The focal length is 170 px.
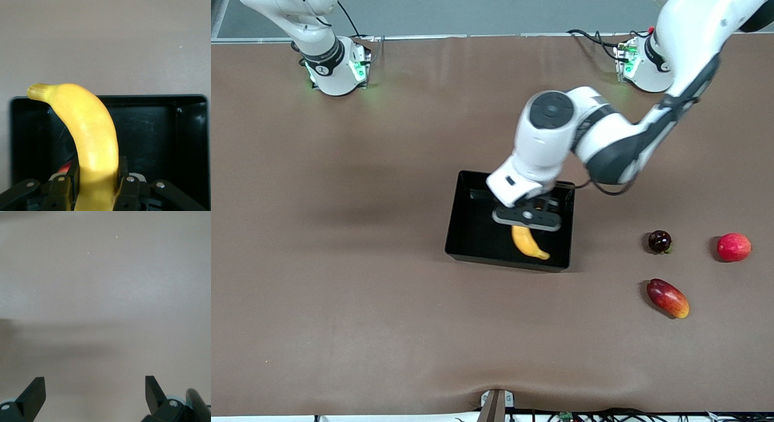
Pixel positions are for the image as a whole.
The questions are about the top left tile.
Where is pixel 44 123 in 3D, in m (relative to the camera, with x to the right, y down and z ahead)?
(-0.129, 0.039, 0.363)

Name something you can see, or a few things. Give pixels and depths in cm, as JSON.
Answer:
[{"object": "banana", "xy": [89, 136], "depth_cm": 13.8}, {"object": "box", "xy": [153, 132], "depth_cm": 36.9}]

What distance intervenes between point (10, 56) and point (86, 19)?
18.2 cm

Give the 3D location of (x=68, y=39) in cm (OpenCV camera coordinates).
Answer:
(-8.1, -14.5, 37.5)

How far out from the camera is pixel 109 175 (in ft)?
0.44

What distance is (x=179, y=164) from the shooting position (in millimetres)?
359

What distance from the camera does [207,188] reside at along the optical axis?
26.8 centimetres

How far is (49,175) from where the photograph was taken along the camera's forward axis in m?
0.36

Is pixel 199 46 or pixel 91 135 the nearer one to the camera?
pixel 91 135

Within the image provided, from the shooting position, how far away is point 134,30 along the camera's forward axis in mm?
380

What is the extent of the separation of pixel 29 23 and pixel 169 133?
1.269ft

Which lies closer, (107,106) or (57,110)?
(57,110)

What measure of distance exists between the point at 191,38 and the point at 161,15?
8.6cm

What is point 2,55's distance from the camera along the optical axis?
0.37 m

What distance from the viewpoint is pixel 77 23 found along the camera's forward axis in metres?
0.38

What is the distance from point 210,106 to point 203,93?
3.4 centimetres

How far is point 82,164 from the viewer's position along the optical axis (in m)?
0.14
